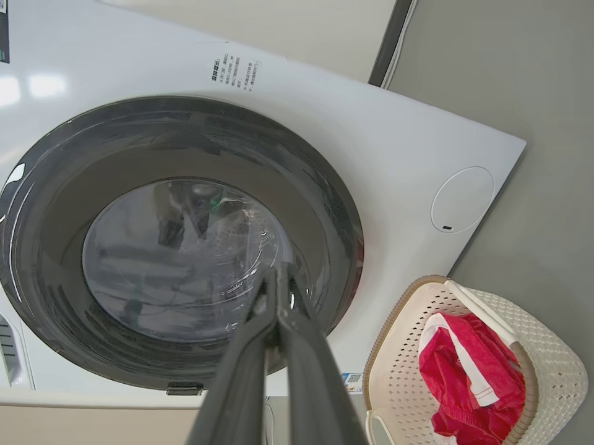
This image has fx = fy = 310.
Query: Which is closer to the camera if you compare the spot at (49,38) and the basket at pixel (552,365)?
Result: spot at (49,38)
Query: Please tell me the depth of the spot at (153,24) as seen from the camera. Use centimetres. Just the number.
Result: 29
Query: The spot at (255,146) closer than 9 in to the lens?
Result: No.
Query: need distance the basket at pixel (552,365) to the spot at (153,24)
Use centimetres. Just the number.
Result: 53
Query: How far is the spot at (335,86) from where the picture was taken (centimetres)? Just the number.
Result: 35
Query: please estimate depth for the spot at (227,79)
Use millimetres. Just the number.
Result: 323
